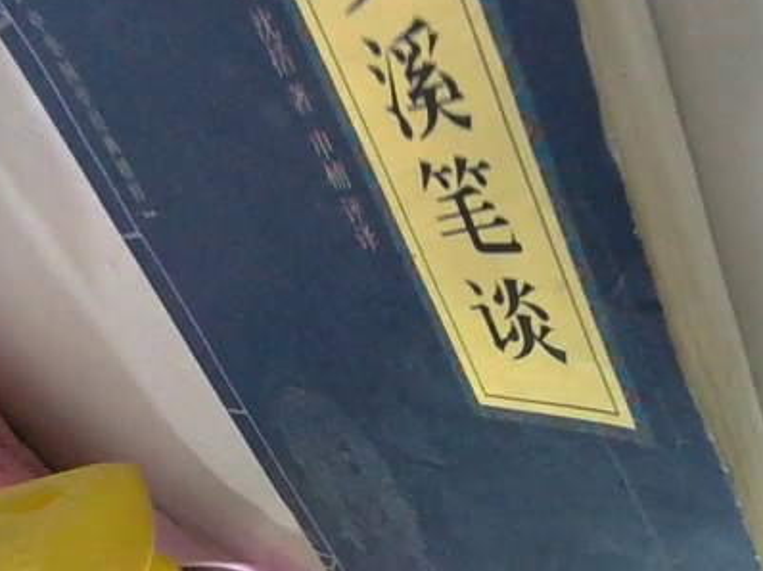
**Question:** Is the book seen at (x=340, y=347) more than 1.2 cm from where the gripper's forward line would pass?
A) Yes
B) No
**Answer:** A)

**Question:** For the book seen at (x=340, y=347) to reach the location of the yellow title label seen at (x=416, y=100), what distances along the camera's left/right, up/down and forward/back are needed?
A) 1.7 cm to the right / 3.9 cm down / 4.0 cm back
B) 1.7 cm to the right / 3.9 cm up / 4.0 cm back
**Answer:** B)

